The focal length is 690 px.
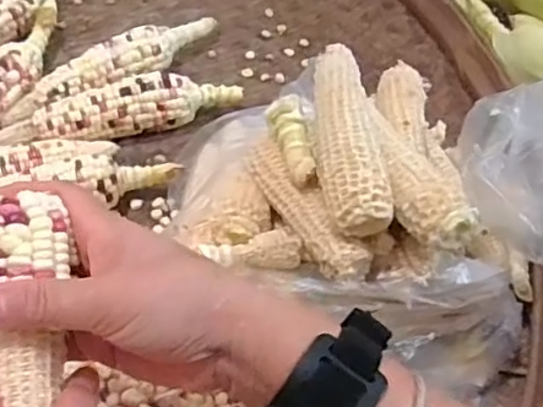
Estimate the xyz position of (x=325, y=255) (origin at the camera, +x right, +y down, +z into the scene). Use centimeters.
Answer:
(3.2, 3.1, 40.6)

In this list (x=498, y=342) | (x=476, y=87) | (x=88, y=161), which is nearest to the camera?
(x=498, y=342)

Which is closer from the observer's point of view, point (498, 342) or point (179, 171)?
point (498, 342)

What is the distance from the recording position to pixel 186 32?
27.58 inches

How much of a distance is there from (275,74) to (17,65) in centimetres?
25.0

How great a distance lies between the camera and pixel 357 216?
0.38m

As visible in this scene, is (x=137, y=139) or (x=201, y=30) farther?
(x=201, y=30)

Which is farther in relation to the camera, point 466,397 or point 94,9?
point 94,9

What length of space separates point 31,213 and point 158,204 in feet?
0.84

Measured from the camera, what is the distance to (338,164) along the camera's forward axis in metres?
0.40

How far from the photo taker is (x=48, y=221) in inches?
12.43

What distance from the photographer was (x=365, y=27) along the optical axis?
0.74 metres

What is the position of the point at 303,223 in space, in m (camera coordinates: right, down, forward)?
(0.019, 0.012, 0.416)

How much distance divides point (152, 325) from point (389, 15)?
544mm

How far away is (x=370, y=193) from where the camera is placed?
0.38 m

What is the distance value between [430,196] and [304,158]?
7.8cm

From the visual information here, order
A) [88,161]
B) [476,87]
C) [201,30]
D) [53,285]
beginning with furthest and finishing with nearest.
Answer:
[201,30], [476,87], [88,161], [53,285]

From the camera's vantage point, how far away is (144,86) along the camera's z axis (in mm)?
604

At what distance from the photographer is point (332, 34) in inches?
29.17

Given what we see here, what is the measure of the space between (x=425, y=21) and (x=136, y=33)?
289 millimetres

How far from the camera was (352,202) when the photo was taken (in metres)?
0.38

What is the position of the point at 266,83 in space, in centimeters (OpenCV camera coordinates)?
(-0.5, -12.0, 69.2)

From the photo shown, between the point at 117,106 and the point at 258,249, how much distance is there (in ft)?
0.81
